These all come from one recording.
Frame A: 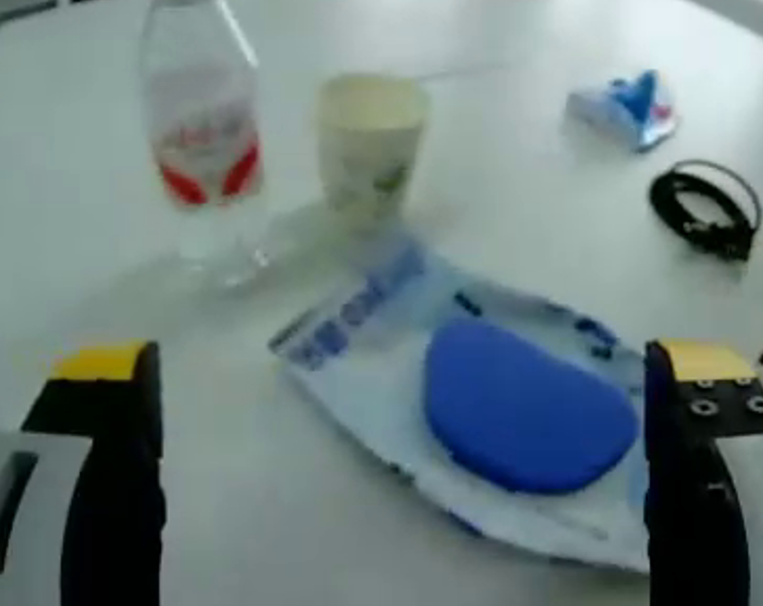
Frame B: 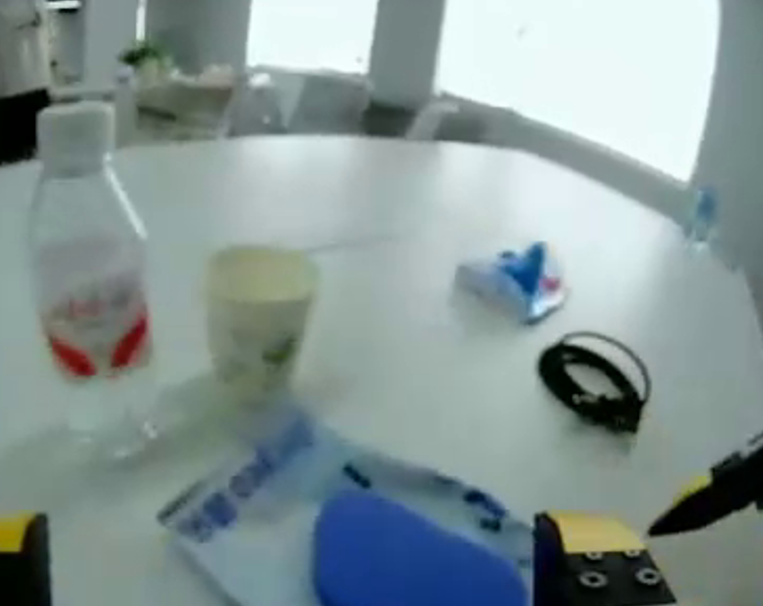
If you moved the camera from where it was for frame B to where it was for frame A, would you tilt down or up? Down.
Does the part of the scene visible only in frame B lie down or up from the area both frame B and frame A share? Up.
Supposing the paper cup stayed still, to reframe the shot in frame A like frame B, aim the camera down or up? Up.
